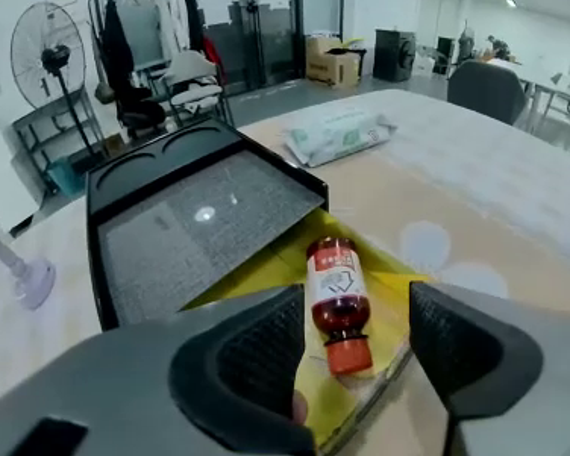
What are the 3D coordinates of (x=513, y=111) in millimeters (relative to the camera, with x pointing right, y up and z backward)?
(1219, 595, -728)

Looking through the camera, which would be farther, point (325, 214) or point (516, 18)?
point (516, 18)

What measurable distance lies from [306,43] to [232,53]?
1265 mm

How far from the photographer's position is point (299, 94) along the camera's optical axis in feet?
10.29

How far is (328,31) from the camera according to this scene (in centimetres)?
330.0

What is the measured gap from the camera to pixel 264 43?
298.6 centimetres

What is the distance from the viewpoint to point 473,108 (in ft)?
3.05

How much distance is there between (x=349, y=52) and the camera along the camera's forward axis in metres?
2.98

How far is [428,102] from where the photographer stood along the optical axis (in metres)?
0.56

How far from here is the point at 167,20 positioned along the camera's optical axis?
176.7cm

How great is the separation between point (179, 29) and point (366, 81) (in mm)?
3239

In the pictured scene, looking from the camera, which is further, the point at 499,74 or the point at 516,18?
the point at 516,18

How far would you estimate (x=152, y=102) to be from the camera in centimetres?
238.5

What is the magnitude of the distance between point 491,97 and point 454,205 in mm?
1187

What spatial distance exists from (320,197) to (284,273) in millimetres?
95

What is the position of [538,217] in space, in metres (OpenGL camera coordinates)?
(0.398, -0.008, -0.227)

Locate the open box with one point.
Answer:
[196,221]

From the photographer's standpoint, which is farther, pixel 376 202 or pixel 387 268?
pixel 376 202
